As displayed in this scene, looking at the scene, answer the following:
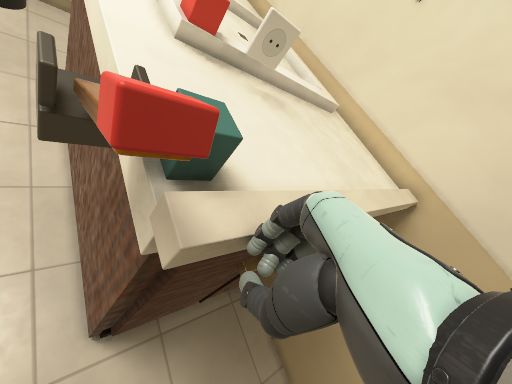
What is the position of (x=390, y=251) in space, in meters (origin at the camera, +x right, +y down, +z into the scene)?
(0.046, 0.021, 0.079)

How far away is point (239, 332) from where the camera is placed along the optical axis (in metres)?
1.067

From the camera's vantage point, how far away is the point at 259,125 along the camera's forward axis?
1.309ft

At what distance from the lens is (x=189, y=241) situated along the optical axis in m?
0.166

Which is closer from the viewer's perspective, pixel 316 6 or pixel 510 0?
pixel 510 0

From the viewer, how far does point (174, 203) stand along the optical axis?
0.177 meters

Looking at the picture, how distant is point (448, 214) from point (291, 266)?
765 mm

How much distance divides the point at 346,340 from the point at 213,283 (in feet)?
2.209

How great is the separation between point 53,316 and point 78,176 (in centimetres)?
48.4

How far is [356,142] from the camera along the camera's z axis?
771 millimetres

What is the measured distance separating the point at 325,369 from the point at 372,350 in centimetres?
113.2

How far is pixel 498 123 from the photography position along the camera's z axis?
0.585 metres

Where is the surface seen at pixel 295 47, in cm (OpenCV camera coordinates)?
(17.6, -64.3, 101.9)

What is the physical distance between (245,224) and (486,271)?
2.459 feet

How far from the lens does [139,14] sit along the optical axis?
0.378m

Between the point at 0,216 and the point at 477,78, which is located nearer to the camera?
the point at 477,78

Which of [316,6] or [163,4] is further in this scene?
[316,6]

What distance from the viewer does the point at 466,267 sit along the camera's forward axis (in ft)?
2.060

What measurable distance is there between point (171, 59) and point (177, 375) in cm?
101.8

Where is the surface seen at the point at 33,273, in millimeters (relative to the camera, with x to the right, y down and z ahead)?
(-753, 276, 776)

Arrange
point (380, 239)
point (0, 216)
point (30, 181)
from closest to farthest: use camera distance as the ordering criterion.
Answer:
1. point (380, 239)
2. point (0, 216)
3. point (30, 181)

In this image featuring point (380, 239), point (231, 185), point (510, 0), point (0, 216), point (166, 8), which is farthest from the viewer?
point (0, 216)

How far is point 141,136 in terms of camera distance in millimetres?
71
